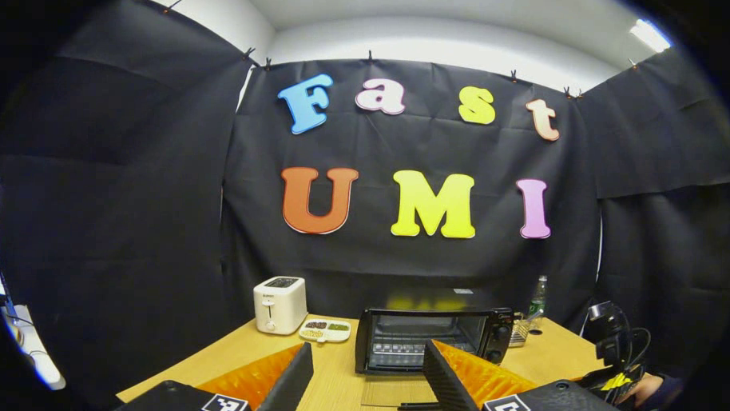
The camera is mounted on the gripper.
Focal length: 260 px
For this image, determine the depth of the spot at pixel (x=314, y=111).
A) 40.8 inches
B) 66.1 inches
A
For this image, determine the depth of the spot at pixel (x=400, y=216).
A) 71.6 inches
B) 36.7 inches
B
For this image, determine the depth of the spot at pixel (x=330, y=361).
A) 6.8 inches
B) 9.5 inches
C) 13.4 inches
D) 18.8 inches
D
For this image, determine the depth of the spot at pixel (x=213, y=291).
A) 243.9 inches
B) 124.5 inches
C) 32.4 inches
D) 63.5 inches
C
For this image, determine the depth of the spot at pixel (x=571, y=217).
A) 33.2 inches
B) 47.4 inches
A
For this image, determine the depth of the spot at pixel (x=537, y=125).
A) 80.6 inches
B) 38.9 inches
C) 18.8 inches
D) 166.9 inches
B
